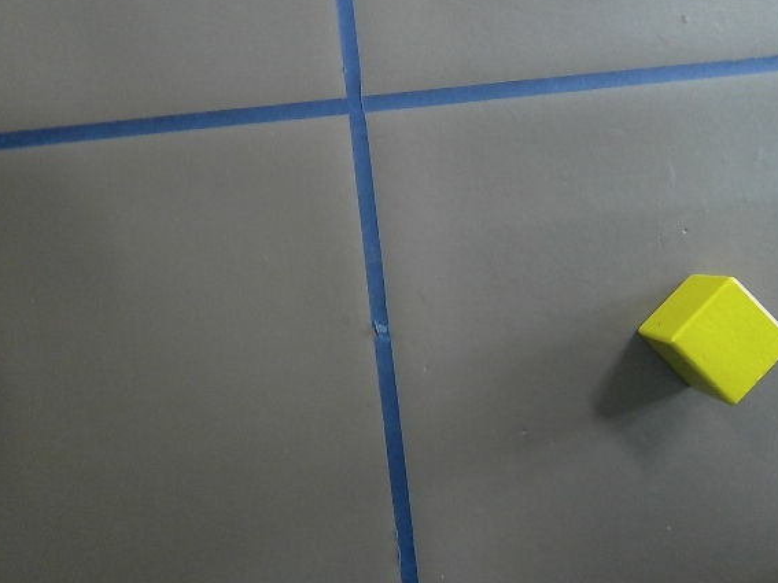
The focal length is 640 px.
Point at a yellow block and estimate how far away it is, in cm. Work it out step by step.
Position in the image: (718, 336)
Edges: (673, 292), (759, 378)
Apparent size = sqrt((759 - 673)**2 + (378 - 292)**2) = 122 px
Actual size ~ 6.6 cm
Distance from the camera = focal length * actual size / apparent size = 640 * 6.6 / 122 = 34.6 cm
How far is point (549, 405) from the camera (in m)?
0.380
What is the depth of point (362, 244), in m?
0.378
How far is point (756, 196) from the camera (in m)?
0.392
